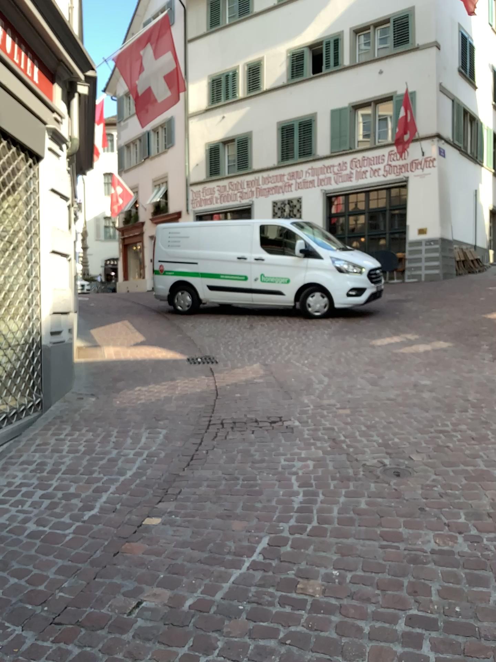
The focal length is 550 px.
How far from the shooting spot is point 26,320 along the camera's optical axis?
179 inches

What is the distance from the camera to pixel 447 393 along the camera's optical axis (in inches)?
189

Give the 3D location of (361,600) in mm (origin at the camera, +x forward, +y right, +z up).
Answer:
(2121, 430, -1034)

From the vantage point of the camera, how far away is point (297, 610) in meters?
2.09

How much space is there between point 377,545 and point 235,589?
0.68m

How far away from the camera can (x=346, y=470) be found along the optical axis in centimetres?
332

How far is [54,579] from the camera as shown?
2418mm

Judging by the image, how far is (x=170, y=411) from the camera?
15.4ft

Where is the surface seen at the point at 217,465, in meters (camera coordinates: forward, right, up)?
(3.53, -0.20, -0.87)

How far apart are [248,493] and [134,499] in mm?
639

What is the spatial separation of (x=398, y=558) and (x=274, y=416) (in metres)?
2.18

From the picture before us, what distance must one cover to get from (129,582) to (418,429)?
2.38 meters

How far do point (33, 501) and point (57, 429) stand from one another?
1.15 metres

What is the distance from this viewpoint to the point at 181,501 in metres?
3.05

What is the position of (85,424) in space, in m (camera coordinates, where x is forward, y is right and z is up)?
(4.34, -1.28, -0.74)

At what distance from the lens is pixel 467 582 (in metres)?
2.18

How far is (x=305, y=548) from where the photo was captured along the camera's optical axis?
2506 mm
